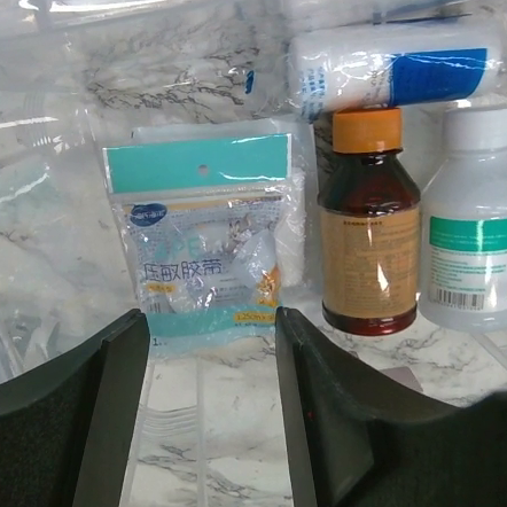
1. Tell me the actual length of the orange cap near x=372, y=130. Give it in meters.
0.03 m
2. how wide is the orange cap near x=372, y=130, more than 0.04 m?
no
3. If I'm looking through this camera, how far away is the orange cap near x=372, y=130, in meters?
0.18 m
